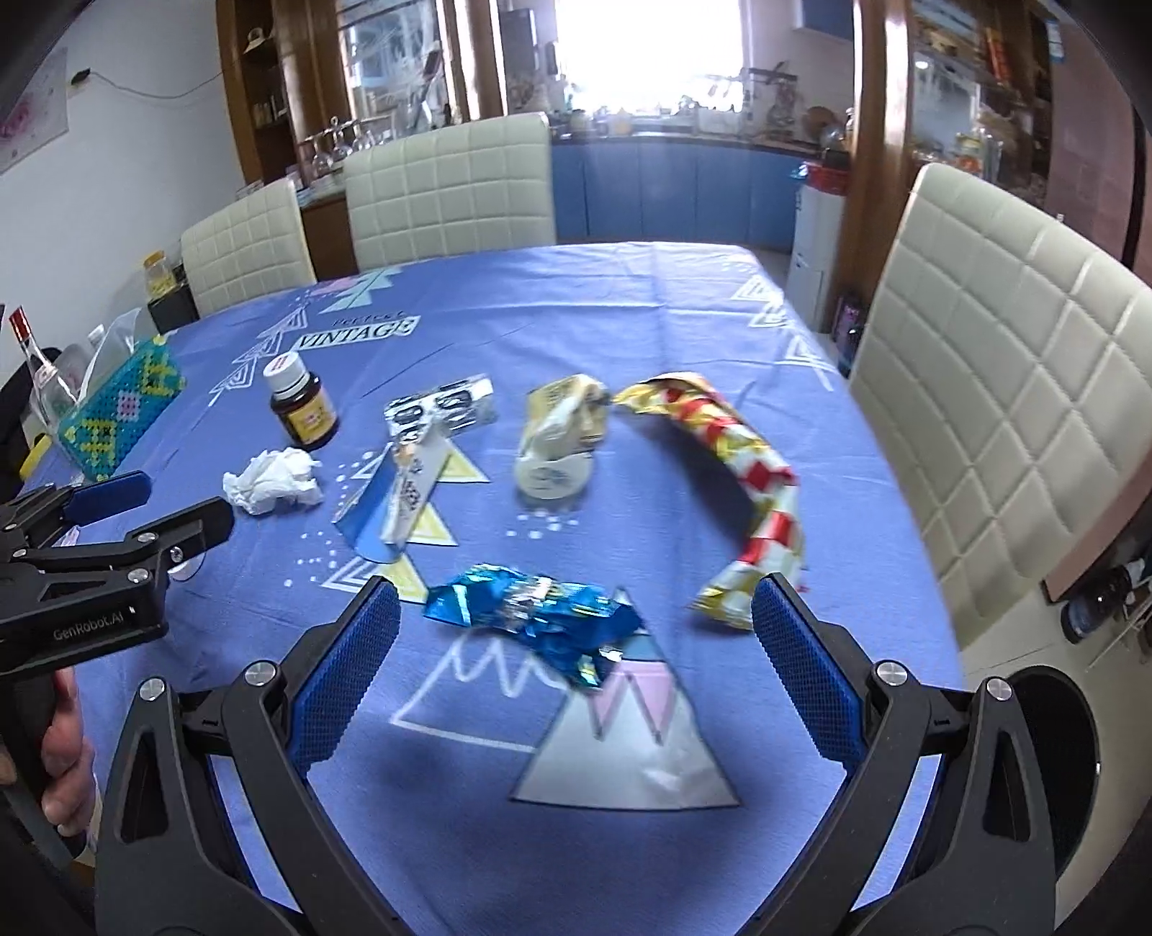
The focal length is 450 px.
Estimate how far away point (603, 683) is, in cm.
17.0
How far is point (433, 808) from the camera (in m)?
0.132
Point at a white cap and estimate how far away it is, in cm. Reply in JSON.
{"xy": [286, 374], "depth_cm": 25.6}
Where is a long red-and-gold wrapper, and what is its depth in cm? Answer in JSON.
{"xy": [777, 500], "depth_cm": 16.5}
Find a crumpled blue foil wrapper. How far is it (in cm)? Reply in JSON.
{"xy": [533, 612], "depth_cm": 16.6}
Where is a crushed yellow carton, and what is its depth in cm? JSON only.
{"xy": [566, 439], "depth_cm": 22.4}
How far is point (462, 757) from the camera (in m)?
0.149
